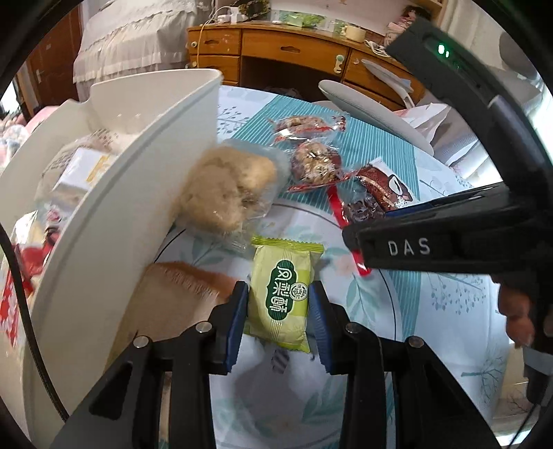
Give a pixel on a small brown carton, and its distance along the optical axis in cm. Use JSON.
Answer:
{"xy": [173, 297], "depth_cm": 12.1}

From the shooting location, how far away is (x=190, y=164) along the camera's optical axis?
14.7 cm

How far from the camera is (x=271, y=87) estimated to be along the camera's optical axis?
3.883ft

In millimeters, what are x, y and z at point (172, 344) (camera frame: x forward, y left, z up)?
(70, 41, -44)

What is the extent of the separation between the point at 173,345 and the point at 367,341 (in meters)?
0.075

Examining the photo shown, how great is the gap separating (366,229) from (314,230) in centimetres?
8.9

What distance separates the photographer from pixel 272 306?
118 millimetres

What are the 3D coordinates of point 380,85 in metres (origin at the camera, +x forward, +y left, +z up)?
(0.635, -0.434, 0.614)

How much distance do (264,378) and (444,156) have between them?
0.518m

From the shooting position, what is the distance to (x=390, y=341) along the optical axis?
0.070m

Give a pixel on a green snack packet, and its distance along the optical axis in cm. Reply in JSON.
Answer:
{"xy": [280, 293], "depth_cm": 12.3}

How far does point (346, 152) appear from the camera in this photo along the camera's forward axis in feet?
0.753

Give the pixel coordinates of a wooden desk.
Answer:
[277,48]

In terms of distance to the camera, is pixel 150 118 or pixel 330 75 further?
pixel 330 75

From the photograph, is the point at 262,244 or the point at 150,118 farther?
the point at 150,118

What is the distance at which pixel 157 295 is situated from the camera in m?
0.119

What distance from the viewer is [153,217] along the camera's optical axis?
0.123 m

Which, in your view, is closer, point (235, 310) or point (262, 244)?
point (235, 310)

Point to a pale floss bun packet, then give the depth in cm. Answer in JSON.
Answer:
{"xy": [225, 189], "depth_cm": 14.4}

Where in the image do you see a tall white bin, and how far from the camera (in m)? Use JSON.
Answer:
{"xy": [114, 207], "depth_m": 0.082}

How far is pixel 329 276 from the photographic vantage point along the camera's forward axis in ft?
0.507

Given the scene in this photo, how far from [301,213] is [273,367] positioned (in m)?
0.123
